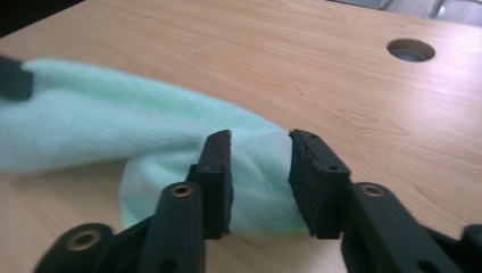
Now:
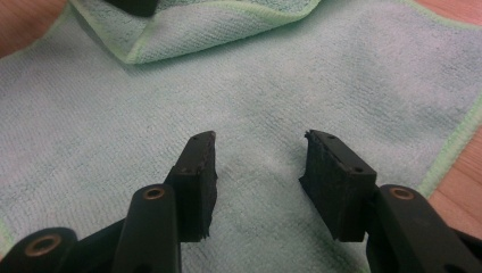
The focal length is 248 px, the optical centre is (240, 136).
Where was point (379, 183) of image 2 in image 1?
on the gripper
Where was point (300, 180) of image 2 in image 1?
moved
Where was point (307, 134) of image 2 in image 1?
on the gripper
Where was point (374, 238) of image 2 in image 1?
on the gripper
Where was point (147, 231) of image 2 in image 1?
on the gripper
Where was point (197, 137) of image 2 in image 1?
on the gripper
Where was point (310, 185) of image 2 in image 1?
on the gripper
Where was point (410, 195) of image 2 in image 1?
on the gripper
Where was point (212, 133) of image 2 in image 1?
on the gripper
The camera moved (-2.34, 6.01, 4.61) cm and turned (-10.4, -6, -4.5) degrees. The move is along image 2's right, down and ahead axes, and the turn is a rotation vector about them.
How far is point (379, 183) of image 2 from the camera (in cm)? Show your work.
In image 1: it moves with the camera, so can't triangulate
Depth by eye ≈ 9.4 cm
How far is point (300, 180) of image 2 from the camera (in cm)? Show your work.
In image 1: it moved, so can't triangulate
Depth by eye ≈ 9.9 cm
